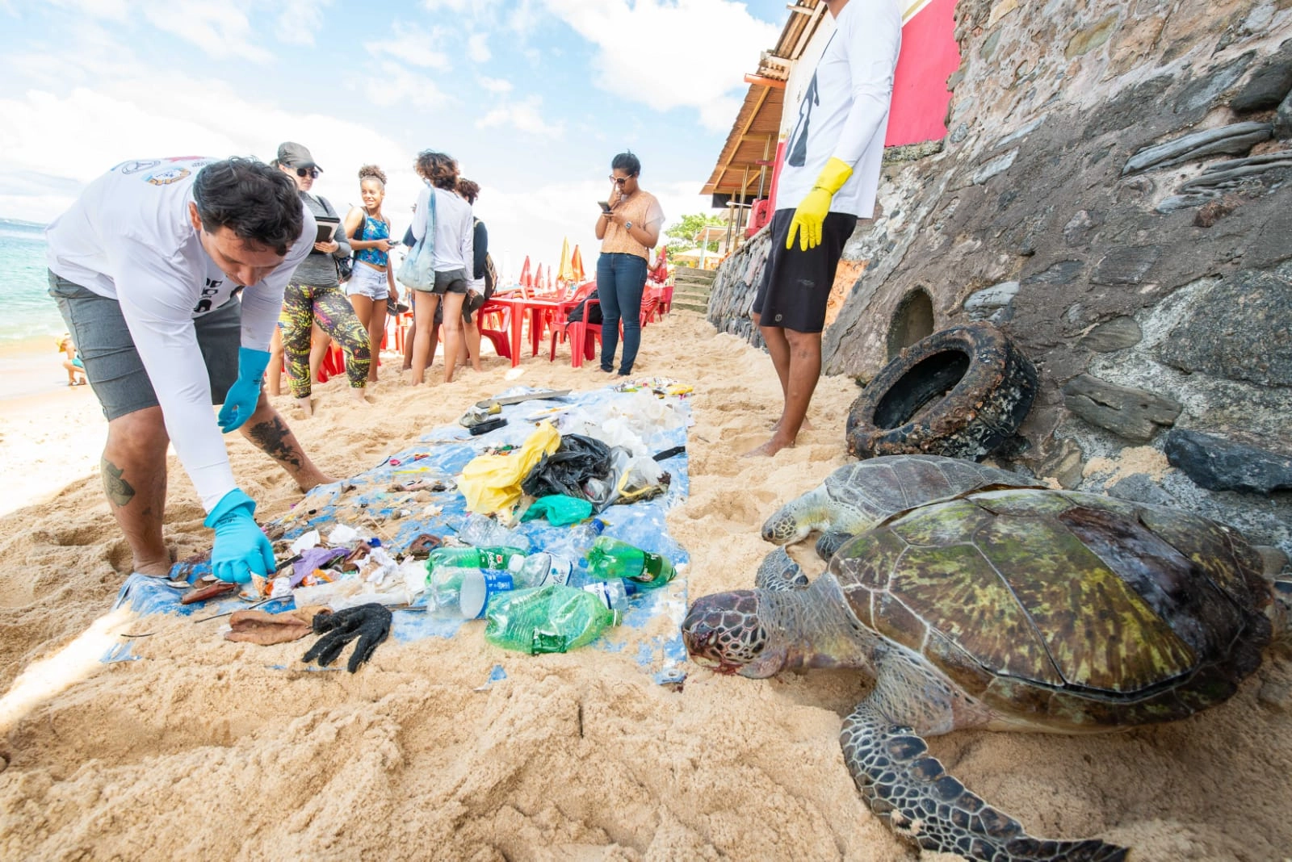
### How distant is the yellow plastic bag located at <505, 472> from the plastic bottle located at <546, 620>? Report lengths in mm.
about 674 mm

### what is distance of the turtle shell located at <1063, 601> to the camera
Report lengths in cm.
about 112.4 cm

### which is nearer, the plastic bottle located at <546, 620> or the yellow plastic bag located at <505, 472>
the plastic bottle

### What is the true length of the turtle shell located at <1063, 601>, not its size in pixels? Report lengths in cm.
about 82.3 cm

